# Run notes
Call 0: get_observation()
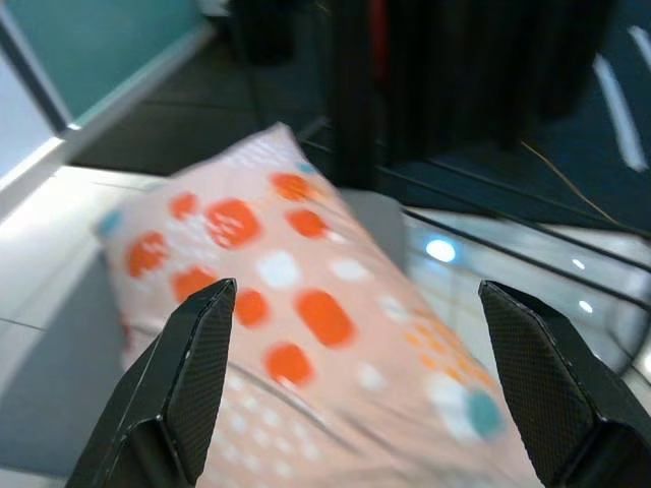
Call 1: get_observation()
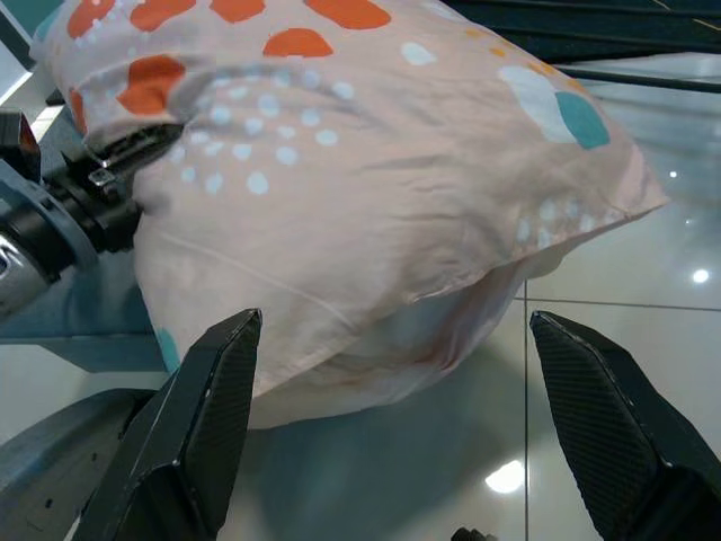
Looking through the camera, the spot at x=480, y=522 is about 0.552 m away.
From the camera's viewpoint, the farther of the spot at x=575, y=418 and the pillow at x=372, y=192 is the pillow at x=372, y=192.
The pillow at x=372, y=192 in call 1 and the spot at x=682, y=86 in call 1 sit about 0.848 m from each other.
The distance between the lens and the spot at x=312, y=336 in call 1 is 0.234 m.
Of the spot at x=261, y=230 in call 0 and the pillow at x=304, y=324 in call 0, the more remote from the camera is the spot at x=261, y=230 in call 0.
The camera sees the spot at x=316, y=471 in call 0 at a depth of 0.324 m.
